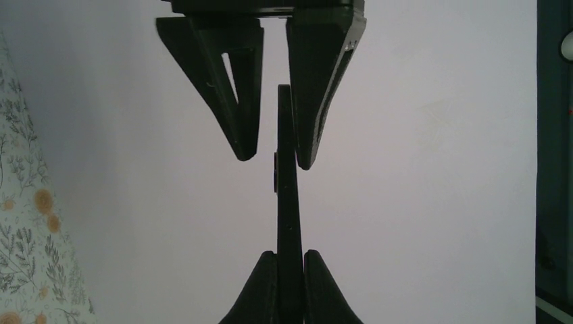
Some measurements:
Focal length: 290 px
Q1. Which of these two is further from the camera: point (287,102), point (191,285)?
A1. point (191,285)

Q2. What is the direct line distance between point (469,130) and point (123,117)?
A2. 67.6 cm

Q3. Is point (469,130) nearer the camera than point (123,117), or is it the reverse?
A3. point (123,117)

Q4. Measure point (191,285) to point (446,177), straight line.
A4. 56.8 cm

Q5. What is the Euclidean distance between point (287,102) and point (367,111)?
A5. 44.2 cm

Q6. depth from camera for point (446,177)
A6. 62.0 cm

